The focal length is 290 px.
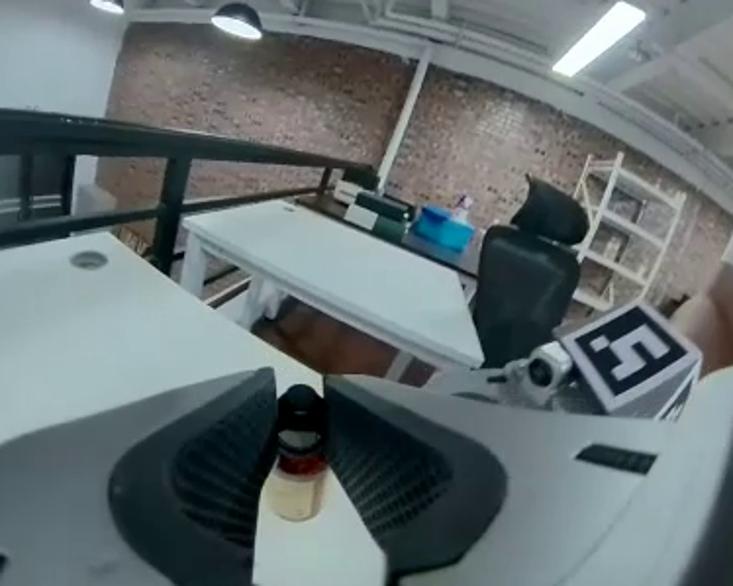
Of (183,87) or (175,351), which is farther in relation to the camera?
(183,87)

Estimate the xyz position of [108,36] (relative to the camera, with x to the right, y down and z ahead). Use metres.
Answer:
(-4.253, -4.247, 2.532)

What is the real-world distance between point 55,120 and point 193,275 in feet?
1.842

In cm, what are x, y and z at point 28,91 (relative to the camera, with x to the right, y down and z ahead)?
(-501.8, -279.4, 189.5)

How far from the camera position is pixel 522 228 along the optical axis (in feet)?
2.963

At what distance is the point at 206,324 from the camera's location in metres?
0.413

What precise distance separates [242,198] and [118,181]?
17.254 feet

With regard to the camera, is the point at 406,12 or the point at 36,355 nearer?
the point at 36,355

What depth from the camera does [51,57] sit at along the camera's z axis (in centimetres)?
190.5

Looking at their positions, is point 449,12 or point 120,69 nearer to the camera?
point 449,12

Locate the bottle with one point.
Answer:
[293, 483]

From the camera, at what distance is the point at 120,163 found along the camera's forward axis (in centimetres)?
383.0

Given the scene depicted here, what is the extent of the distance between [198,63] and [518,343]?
5131 mm

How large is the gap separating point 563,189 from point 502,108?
120.8 cm

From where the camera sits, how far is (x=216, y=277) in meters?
1.179

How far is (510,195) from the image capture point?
340.5cm

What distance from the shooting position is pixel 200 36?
2.936 m

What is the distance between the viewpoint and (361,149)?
342.6 cm
